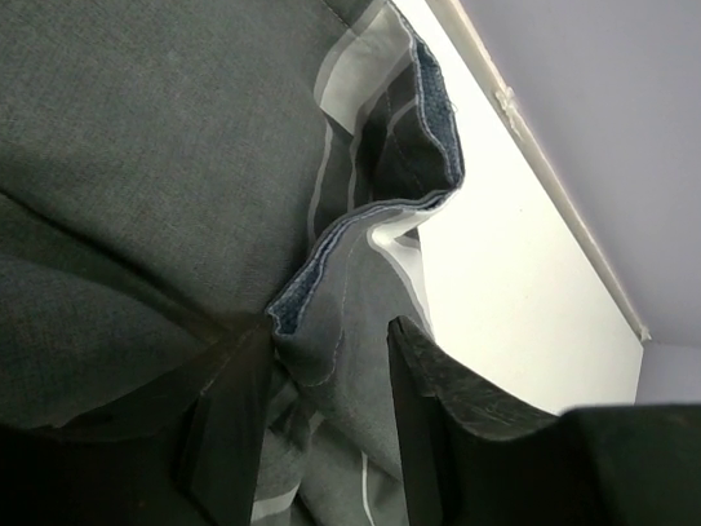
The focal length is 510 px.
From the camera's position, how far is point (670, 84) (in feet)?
1.054

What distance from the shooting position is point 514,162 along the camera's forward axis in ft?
1.206

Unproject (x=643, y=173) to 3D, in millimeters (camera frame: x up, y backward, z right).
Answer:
(73, -409, 239)

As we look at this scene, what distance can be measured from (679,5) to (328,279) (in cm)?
26.0

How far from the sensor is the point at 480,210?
1.088ft

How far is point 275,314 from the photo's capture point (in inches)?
6.05

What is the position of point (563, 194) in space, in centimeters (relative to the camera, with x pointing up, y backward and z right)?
(6.2, -45.3, 19.2)

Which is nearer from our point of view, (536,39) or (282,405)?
(282,405)

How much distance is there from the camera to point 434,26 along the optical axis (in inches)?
11.23

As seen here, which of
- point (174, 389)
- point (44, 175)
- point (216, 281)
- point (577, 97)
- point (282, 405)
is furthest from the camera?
point (577, 97)

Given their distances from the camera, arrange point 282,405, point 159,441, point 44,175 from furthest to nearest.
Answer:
point 282,405 > point 44,175 > point 159,441

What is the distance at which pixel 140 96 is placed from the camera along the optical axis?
0.134m

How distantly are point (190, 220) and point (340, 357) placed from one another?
65mm

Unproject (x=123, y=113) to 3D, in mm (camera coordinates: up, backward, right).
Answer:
(39, -130, -59)

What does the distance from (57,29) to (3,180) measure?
38mm

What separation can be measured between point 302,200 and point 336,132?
0.052 meters

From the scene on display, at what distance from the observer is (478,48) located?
332mm

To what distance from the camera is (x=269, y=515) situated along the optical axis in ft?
0.545

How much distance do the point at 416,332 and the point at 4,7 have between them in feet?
0.398

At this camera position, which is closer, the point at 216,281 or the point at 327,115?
the point at 216,281

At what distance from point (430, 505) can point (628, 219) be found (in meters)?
0.481

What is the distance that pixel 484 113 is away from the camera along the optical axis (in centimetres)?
33.3

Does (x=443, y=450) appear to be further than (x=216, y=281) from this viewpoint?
No
